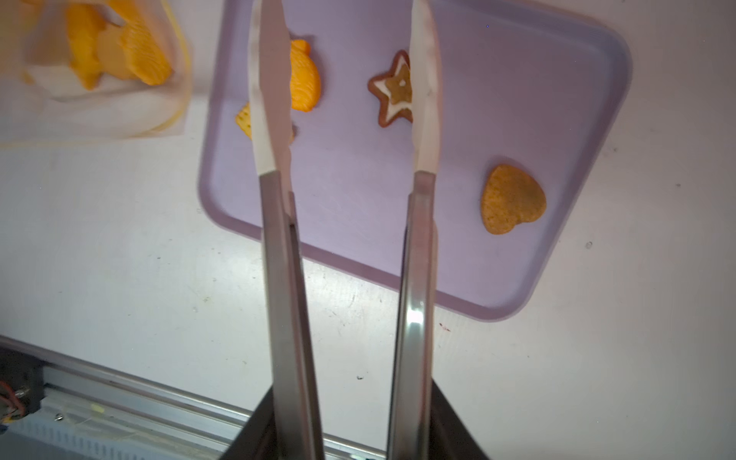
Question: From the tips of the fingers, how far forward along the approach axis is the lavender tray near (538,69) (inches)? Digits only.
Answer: 6.9

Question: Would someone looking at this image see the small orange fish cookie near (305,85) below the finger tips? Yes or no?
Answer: no

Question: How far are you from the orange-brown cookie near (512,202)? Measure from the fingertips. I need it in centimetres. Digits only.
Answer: 18.9

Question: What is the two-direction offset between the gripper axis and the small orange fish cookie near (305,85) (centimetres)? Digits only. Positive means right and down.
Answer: [-4.4, -9.2]

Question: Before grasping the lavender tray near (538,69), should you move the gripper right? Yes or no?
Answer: yes

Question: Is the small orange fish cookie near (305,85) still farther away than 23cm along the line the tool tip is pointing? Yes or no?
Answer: no

